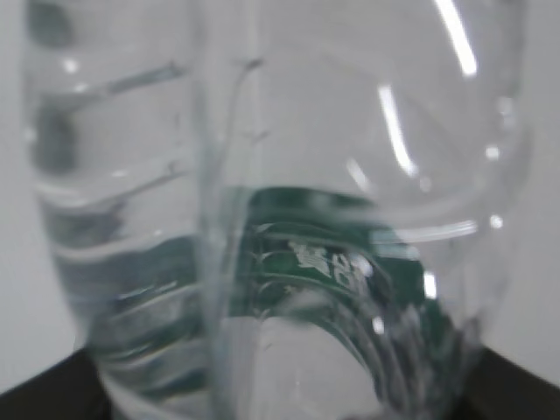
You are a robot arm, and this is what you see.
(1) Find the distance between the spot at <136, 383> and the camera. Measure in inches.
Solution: About 3.0 in from the camera.
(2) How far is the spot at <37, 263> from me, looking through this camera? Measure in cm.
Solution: Depth: 35.5 cm.
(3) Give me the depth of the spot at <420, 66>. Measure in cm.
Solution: I'd estimate 33.3 cm.
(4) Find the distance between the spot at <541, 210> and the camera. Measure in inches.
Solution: About 12.5 in from the camera.
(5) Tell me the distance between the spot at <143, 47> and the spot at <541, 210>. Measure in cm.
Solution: Roughly 32.0 cm.
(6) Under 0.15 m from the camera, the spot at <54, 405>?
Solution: Yes
